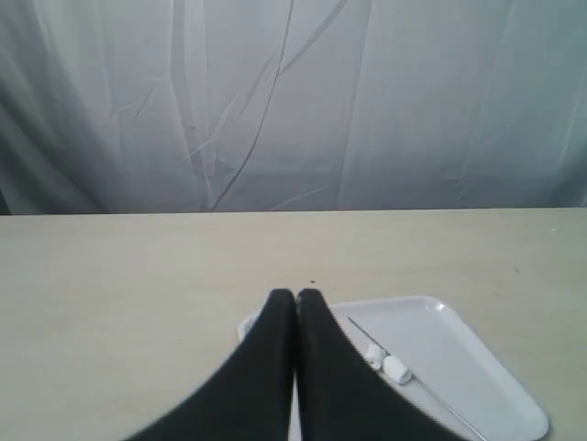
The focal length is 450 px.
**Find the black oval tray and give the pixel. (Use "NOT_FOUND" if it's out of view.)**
NOT_FOUND

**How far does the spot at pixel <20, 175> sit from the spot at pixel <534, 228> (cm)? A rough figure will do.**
roughly 93 centimetres

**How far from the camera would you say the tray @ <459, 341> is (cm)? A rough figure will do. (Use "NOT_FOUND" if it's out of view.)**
roughly 50 centimetres

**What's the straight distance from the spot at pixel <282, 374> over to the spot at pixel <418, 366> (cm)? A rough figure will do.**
roughly 43 centimetres

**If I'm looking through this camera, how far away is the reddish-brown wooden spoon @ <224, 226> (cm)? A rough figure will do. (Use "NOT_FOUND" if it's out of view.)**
NOT_FOUND

